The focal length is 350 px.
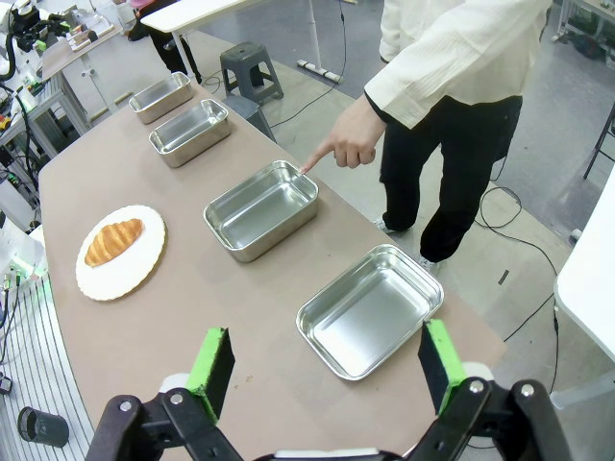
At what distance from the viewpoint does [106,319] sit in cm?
55.4

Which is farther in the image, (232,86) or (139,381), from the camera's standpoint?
(232,86)

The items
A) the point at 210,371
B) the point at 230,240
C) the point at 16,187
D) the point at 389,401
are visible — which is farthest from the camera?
the point at 16,187

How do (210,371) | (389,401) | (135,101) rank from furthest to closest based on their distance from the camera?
(135,101) > (389,401) > (210,371)

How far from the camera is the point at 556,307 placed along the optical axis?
4.139 ft

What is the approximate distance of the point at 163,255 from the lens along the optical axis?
2.011 ft

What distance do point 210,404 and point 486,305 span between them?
1.493 meters

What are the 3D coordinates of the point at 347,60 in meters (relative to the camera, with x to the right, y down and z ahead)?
(0.326, -1.480, 2.617)

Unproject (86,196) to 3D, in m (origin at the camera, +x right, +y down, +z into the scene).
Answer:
(-0.570, -0.107, 0.761)

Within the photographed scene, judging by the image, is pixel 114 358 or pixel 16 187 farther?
pixel 16 187

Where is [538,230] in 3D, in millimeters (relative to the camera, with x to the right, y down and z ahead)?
(1166, -40, 1487)

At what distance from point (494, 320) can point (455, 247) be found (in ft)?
1.269

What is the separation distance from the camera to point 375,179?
1871 mm

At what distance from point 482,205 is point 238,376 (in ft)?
5.157

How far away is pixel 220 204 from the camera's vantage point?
0.603 metres

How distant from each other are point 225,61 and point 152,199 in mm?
1776

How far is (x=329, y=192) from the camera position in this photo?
2.083 ft

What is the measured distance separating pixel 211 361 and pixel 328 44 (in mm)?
3272

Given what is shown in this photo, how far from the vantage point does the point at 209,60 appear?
304.7 cm

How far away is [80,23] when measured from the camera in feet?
6.287

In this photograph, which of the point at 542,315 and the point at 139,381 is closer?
the point at 139,381

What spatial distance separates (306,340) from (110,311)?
38.1cm

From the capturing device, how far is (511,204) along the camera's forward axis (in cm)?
160.0
